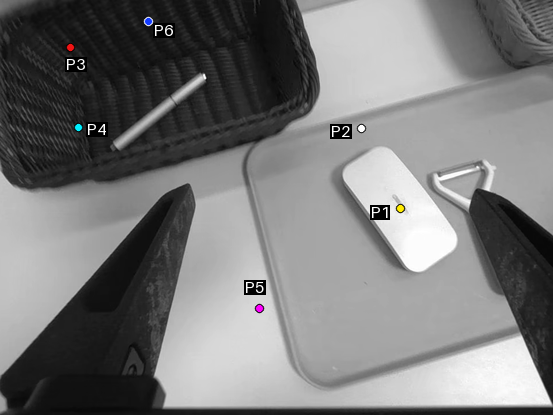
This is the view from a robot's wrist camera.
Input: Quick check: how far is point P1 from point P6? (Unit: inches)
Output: 13.2 inches
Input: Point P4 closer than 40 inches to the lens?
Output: Yes
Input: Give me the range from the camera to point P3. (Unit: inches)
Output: 16.7 inches
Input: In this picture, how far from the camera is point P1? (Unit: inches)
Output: 14.1 inches
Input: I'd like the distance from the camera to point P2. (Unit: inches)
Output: 16.6 inches
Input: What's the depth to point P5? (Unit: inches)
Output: 15.0 inches
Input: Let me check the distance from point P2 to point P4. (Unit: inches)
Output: 12.7 inches
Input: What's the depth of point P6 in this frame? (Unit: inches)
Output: 16.3 inches
